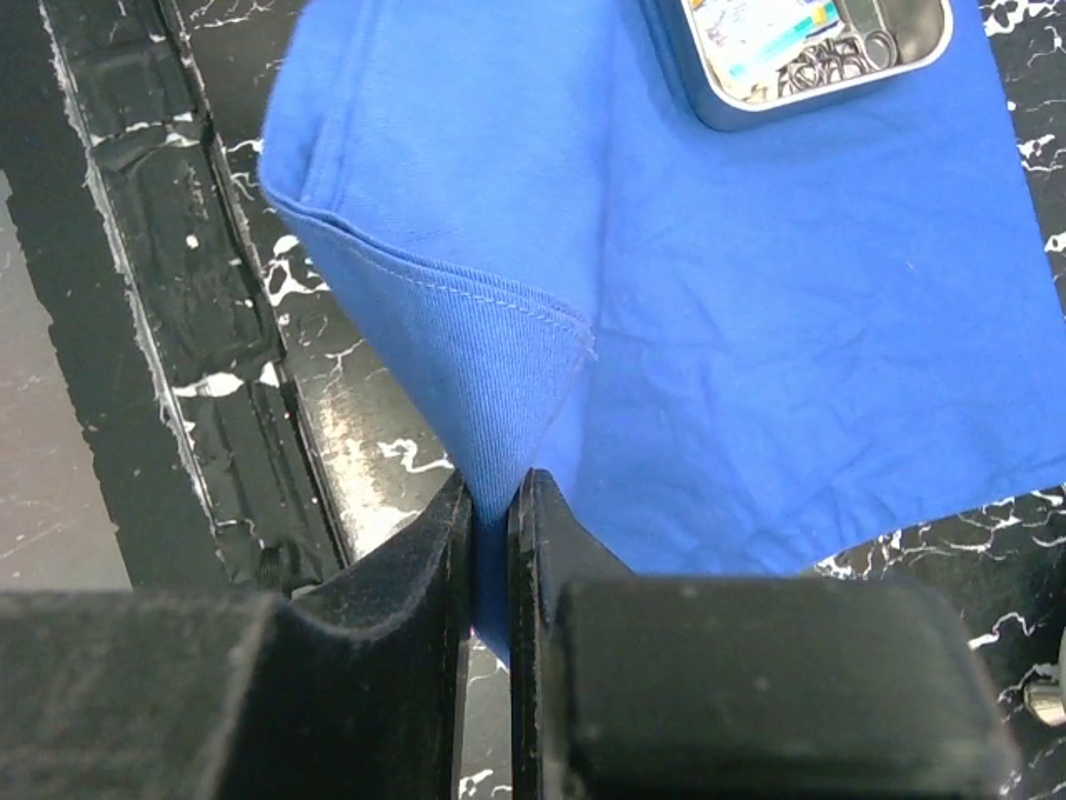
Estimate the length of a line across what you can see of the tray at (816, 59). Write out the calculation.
Physical size ≈ 14.8 cm
Opposite edges: (678, 65), (930, 65)
Size in the image = 930 − 678 = 252 px
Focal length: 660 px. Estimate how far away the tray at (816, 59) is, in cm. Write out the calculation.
Distance from the camera = focal length × physical size / size in the image = 660 × 14.8 / 252 = 38.8 cm
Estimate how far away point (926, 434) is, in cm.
41.4
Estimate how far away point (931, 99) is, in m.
0.427
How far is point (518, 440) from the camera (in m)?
0.120
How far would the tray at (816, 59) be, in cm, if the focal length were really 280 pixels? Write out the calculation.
Distance from the camera = focal length × physical size / size in the image = 280 × 14.8 / 252 = 16.4 cm
